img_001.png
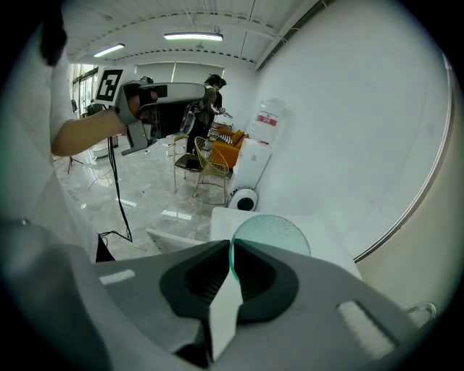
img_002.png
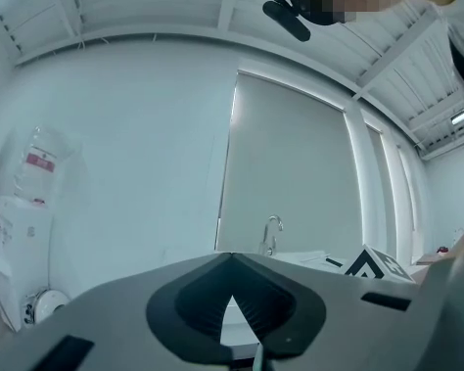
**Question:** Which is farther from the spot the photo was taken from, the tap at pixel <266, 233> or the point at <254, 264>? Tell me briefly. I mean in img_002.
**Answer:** The tap at pixel <266, 233>, it's more distant.

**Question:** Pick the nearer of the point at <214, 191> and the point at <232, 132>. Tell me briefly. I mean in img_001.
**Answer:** The point at <214, 191> is closer.

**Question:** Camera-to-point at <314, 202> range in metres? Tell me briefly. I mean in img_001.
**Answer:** Approximately 0.51 m.

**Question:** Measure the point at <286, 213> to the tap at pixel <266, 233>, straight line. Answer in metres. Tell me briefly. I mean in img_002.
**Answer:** About 0.38 m.

